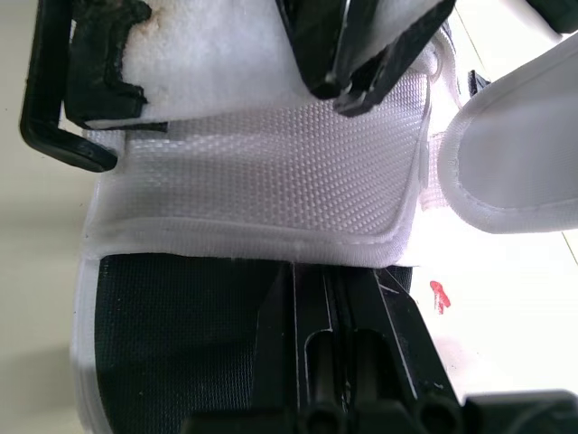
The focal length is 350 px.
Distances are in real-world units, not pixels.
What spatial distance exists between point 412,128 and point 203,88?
2.37 inches

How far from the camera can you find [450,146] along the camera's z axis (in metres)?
0.108

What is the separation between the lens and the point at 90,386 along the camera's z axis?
0.275 ft

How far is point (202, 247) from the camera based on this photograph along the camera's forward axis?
0.073 metres

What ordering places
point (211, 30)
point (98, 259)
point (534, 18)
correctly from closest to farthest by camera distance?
1. point (211, 30)
2. point (98, 259)
3. point (534, 18)

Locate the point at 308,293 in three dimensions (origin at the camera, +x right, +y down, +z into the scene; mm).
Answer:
(3, 15, 71)

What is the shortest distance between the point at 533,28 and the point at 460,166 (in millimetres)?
357

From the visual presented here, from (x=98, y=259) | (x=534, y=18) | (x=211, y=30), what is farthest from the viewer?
(x=534, y=18)

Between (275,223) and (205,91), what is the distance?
2.8cm

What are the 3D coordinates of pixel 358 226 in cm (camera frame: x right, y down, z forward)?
(1.5, 0.2, 7.6)

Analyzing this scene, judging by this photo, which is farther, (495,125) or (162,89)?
(495,125)

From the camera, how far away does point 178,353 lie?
0.292ft

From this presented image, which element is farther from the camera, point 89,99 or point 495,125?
point 495,125

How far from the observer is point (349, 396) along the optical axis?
2.37 inches

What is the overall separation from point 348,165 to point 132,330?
0.216 feet

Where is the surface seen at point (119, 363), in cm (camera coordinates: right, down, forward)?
(-4.2, 3.5, 8.5)

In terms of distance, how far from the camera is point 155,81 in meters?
0.065

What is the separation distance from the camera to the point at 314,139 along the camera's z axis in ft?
0.264

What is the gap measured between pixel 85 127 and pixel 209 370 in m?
0.064

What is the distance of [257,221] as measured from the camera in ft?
0.236

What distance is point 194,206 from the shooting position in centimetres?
7.2

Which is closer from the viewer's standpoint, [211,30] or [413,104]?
[211,30]

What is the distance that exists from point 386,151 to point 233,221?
1.73 inches
